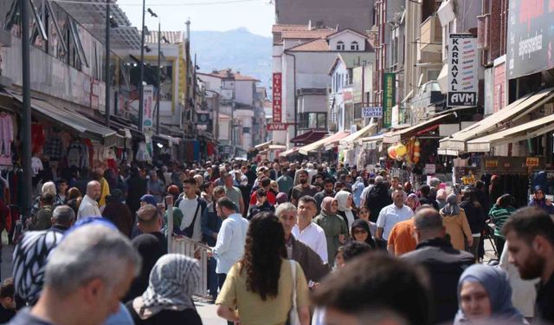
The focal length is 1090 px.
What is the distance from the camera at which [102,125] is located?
3297 cm

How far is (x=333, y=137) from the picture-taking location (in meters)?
66.7

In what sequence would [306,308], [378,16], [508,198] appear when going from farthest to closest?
[378,16] > [508,198] > [306,308]

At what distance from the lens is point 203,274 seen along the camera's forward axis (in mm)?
14945

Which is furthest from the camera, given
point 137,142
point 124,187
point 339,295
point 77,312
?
point 137,142

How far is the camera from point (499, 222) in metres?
16.7

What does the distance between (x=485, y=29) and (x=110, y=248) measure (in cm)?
2684

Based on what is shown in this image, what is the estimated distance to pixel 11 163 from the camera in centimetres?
2100

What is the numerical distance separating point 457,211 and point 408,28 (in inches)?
1392

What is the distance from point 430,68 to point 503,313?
120 feet

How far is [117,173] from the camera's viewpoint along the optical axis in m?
30.0

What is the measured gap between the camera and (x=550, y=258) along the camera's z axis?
5.46 metres

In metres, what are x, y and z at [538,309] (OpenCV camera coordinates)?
(1.31, 0.73, 5.45)

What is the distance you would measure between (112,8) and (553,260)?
39868 millimetres

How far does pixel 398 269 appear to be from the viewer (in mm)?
2859

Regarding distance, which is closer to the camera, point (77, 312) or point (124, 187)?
point (77, 312)

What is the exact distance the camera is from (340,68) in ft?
260

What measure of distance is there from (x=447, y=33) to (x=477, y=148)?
17404 millimetres

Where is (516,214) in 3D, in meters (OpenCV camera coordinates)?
(1.27, 0.28, 5.78)

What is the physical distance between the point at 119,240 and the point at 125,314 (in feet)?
3.24

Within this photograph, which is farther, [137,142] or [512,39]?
[137,142]

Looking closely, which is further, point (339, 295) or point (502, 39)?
point (502, 39)

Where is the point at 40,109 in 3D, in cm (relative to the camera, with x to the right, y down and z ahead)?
(-489, -109, 2253)
